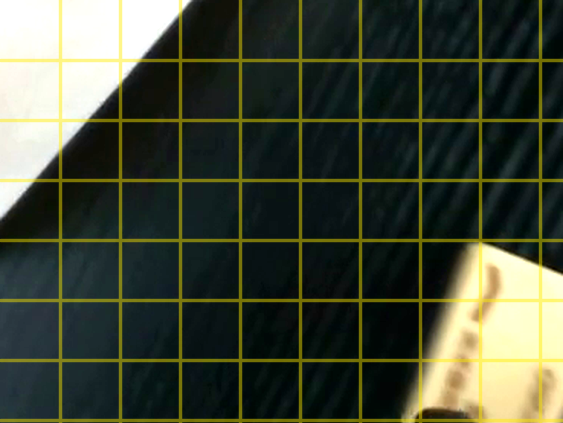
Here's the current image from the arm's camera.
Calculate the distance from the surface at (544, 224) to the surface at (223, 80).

roughly 68 mm

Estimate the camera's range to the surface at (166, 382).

roughly 179 mm

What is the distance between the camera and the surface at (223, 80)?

roughly 183 mm

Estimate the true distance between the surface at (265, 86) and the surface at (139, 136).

roughly 27 mm

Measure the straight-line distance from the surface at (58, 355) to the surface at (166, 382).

roughly 22 mm

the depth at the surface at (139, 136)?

roughly 183 mm

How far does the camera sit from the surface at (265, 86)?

roughly 182 mm

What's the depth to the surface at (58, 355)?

roughly 181 mm

